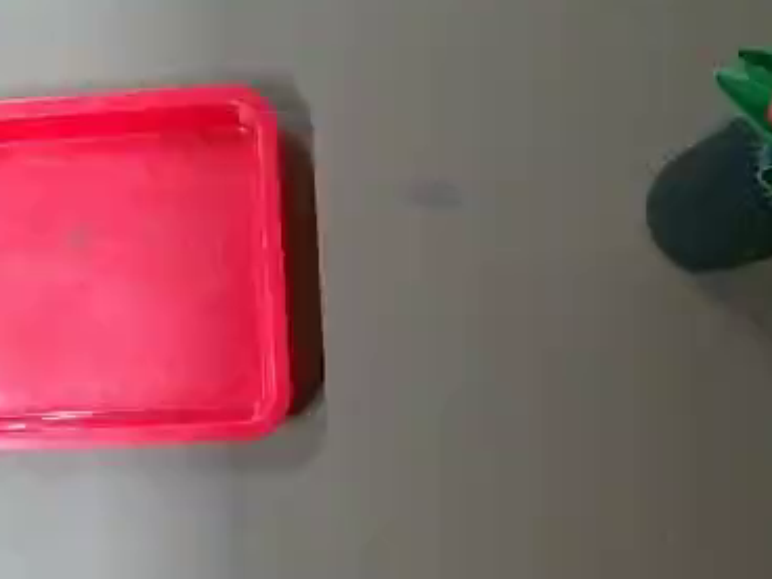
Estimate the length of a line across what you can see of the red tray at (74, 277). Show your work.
Actual size ≈ 25.9 cm
Edges: (60, 99), (78, 443)
Size in the image = √((78 - 60)² + (443 - 99)²) = 344 px
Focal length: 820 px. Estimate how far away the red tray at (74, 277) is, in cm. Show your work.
Distance = focal length × actual size / size in the image = 820 × 25.9 / 344 = 61.7 cm
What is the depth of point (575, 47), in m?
0.616
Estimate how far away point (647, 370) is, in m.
0.628
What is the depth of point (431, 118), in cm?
62.3
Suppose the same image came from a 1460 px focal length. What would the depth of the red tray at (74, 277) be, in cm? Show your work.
Distance = focal length × actual size / size in the image = 1460 × 25.9 / 344 = 109.9 cm
